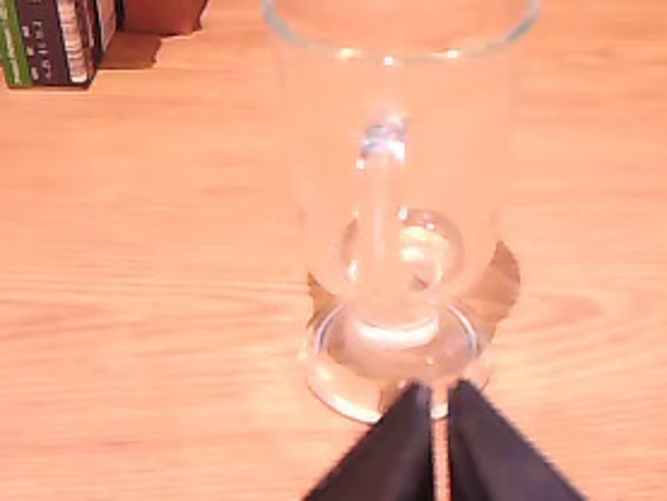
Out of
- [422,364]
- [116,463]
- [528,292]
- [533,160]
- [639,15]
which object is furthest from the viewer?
[639,15]

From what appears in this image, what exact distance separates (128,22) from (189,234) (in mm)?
147

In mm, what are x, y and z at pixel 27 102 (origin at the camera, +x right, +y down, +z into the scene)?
(-114, -56, 414)

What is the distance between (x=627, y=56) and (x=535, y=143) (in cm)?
7.9

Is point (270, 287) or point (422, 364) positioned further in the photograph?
point (270, 287)

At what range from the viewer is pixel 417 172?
0.240 m

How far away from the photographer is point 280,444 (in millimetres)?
280

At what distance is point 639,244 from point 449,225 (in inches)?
4.33

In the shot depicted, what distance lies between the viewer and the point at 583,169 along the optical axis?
0.373m

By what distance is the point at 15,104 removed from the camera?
412 mm

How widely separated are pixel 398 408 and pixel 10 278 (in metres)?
0.233

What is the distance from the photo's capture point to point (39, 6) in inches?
15.68

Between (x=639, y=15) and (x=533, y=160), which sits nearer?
(x=533, y=160)

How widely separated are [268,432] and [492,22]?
0.118 metres

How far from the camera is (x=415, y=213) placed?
250 mm

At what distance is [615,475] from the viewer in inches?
10.60

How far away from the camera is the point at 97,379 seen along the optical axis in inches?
11.76

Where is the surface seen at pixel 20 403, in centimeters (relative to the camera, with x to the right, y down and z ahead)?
(-8.1, 3.9, 29.3)

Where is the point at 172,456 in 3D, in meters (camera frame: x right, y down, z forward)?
(-0.040, 0.051, 0.278)

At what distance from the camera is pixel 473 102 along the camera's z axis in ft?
0.755

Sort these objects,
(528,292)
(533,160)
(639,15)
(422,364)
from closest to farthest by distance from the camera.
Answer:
(422,364) < (528,292) < (533,160) < (639,15)

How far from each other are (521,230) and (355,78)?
14.1cm

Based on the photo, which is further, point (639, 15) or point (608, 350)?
point (639, 15)
